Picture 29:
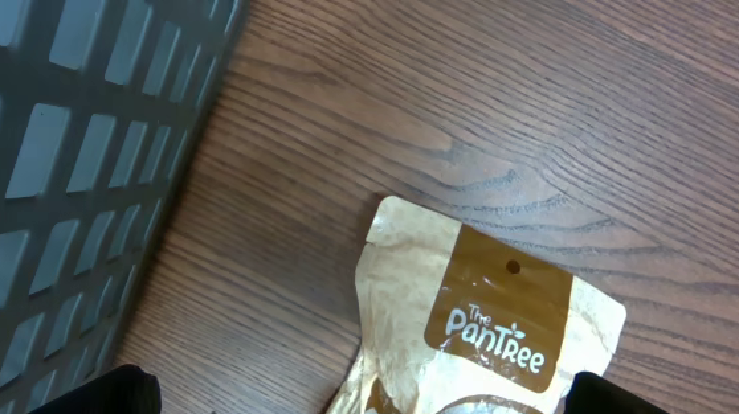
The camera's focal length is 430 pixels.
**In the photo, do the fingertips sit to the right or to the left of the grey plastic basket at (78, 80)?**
Right.

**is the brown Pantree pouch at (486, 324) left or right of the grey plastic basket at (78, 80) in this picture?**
Right.

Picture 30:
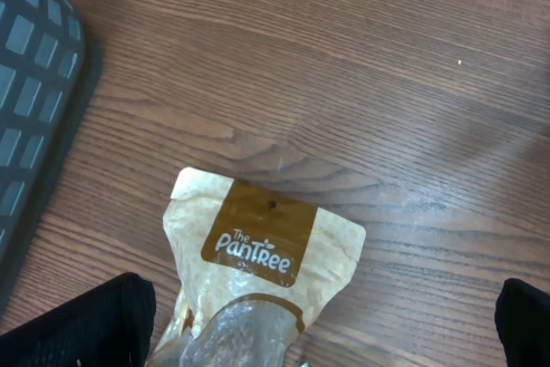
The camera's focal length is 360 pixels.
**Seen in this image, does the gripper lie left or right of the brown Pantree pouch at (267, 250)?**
Right.

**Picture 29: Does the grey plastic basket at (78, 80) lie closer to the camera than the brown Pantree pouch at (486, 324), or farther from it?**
Closer.

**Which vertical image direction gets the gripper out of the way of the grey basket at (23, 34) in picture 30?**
Down.

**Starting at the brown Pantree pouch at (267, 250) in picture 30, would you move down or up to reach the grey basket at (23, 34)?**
Up.

